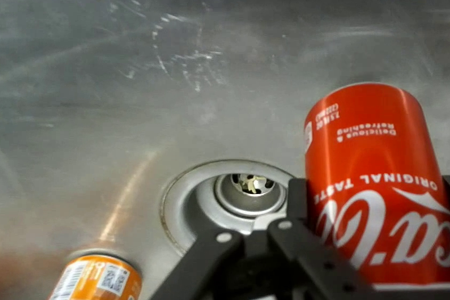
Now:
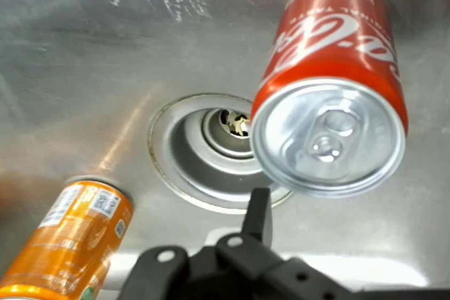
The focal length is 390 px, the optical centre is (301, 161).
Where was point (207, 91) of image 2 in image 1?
[226, 157]
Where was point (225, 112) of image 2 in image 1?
[239, 173]
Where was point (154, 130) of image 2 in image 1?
[167, 199]
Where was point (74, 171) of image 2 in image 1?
[77, 245]
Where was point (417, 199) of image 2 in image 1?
hidden
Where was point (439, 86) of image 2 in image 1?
out of view
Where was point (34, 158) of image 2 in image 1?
[35, 235]
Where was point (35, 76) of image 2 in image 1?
[39, 152]
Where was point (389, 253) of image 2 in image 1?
out of view
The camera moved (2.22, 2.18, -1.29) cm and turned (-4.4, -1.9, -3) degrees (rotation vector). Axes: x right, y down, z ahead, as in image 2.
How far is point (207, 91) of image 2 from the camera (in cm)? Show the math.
In image 1: (226, 157)
Lens distortion: small
With the camera's turn undone = (226, 157) rotated by (4.4, 1.9, 3) degrees = (240, 124)
Disparity in x = 240 - 207 = 33 px
Pixels from centre = 240 - 301 = -61 px
Depth = (focal length · move right - pixels from centre · move ahead) / disparity = (390 · 2.22 - (-61) · (-1.29)) / 33 = (865.8 - 78.69) / 33 = 787.11 / 33 = 23.9 cm
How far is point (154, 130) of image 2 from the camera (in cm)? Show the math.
In image 1: (167, 199)
Lens distortion: small
With the camera's turn undone = (167, 199) rotated by (4.4, 1.9, 3) degrees = (181, 162)
Disparity in y = 162 - 130 = 32 px
Pixels from centre = 162 - 161 = 1 px
Depth = (focal length · move down - pixels from centre · move ahead) / disparity = (390 · 2.18 - 1 · (-1.29)) / 32 = (850.2 - (-1.29)) / 32 = 851.49 / 32 = 26.6 cm
